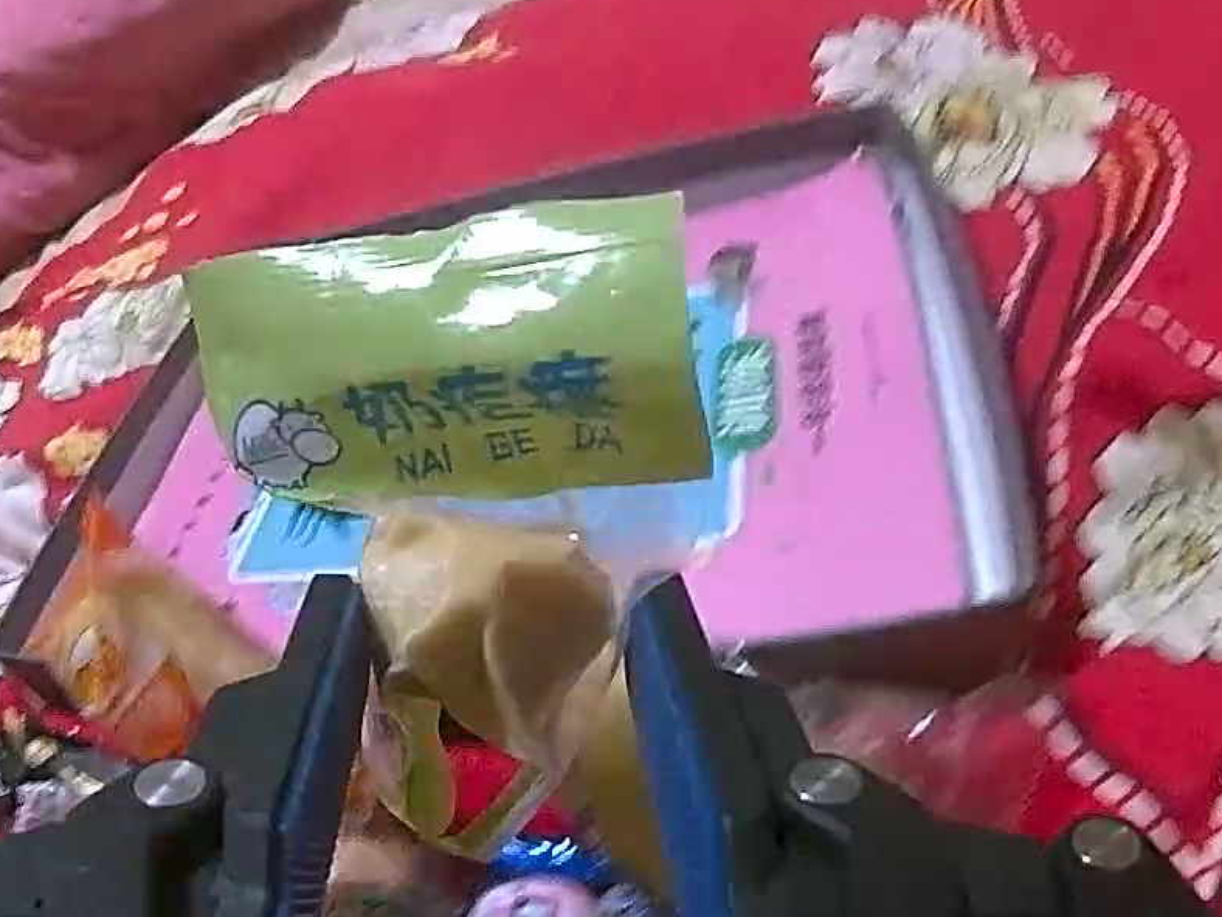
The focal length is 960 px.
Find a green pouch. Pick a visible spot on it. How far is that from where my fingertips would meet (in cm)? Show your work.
Where the fingertips would meet: pixel (509, 617), depth ≈ 12.9 cm
Green pouch: pixel (452, 370), depth ≈ 12.4 cm
Forward = object depth − fingertip depth = 12.4 − 12.9 = -0.5 cm
Right of the fingertips ≈ -0.8 cm
Down from the fingertips ≈ -3.4 cm
Total distance = √(forward² + right² + down²) = √((-0.5)² + (-0.8)² + (-3.4)²) = 3.5 cm
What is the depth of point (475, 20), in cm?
70.2
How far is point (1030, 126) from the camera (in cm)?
32.3
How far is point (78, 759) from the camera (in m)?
0.233
